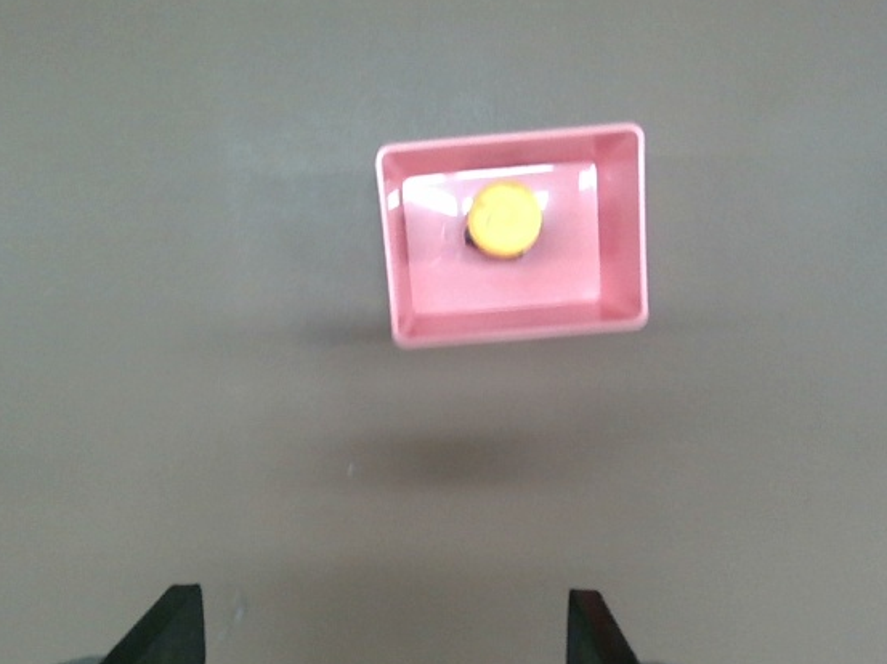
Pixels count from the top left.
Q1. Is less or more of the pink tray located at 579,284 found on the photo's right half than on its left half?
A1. More.

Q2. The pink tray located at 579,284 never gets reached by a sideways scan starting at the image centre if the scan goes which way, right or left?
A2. Left.

